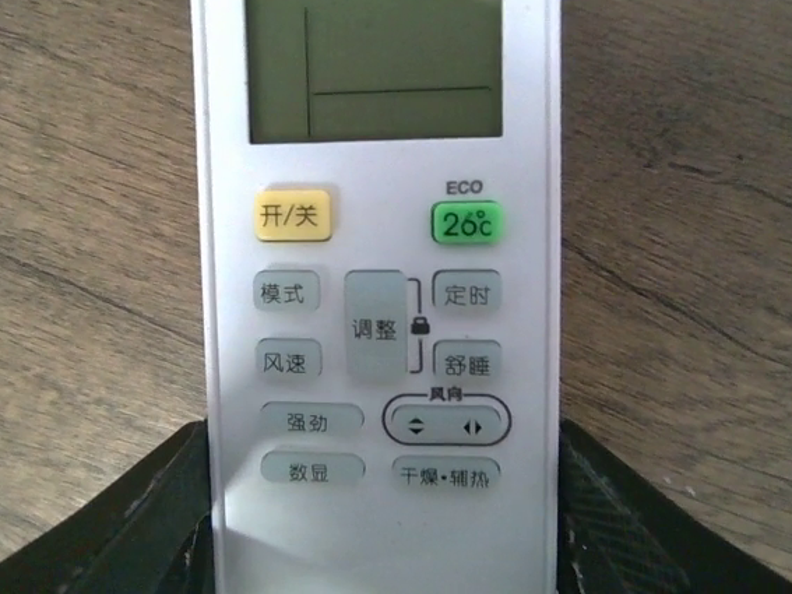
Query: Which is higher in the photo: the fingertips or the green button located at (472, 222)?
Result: the green button located at (472, 222)
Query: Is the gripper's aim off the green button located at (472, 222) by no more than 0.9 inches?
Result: no
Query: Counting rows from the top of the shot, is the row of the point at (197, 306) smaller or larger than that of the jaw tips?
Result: smaller
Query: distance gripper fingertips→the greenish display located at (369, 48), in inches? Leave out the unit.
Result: 2.7
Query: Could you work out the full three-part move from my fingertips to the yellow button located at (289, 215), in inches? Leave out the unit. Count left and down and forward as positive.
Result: +0.7, -1.7, +0.2
